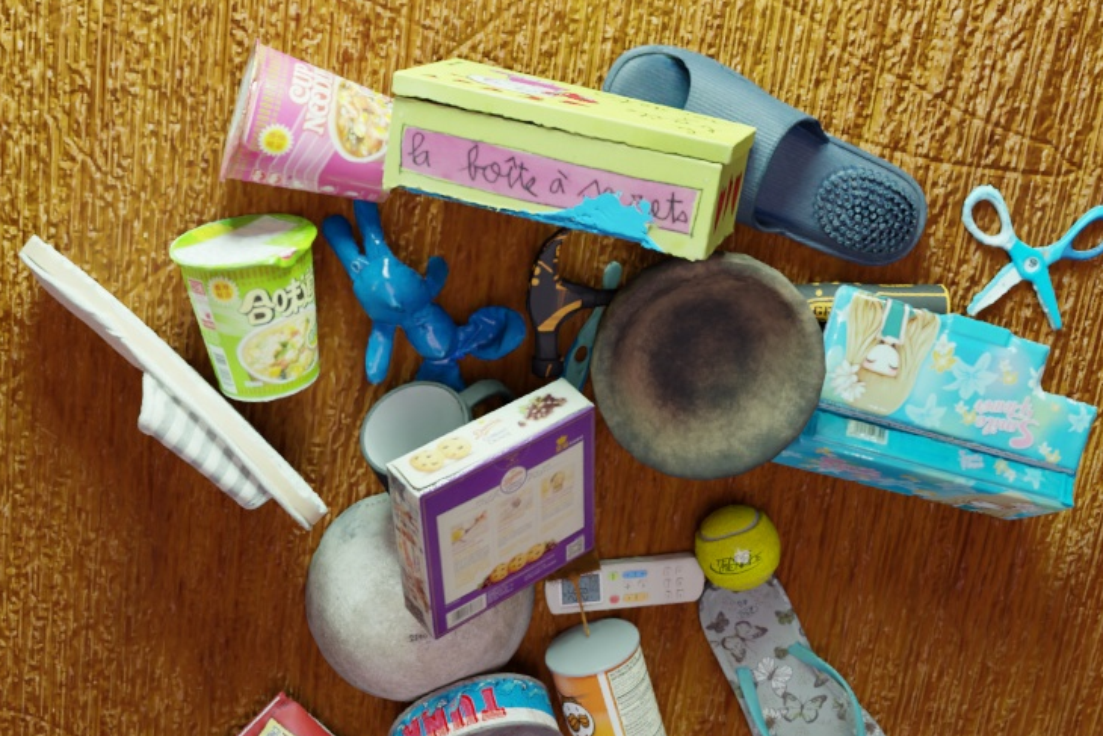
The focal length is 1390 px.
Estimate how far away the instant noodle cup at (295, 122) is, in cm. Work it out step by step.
Endpoints: (232, 113), (389, 138)
Real size ≈ 10.6 cm
Size in pixels = sqrt((389 - 232)^2 + (138 - 113)^2) = 159 px
Depth = focal length * real size / size in pixels = 1390 * 10.6 / 159 = 92.7 cm
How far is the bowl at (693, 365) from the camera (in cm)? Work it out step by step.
Endpoints: (590, 366), (824, 365)
Real size ≈ 16.4 cm
Size in pixels = sqrt((824 - 590)^2 + (366 - 365)^2) = 234 px
Depth = focal length * real size / size in pixels = 1390 * 16.4 / 234 = 97.4 cm
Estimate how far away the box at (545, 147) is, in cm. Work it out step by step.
Endpoints: (392, 114), (740, 196)
Real size ≈ 23.3 cm
Size in pixels = sqrt((740 - 392)^2 + (196 - 114)^2) = 358 px
Depth = focal length * real size / size in pixels = 1390 * 23.3 / 358 = 90.5 cm
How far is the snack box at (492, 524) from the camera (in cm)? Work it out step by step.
Endpoints: (566, 381), (433, 636)
Real size ≈ 19.9 cm
Size in pixels = sqrt((566 - 433)^2 + (636 - 381)^2) = 288 px
Depth = focal length * real size / size in pixels = 1390 * 19.9 / 288 = 96.0 cm
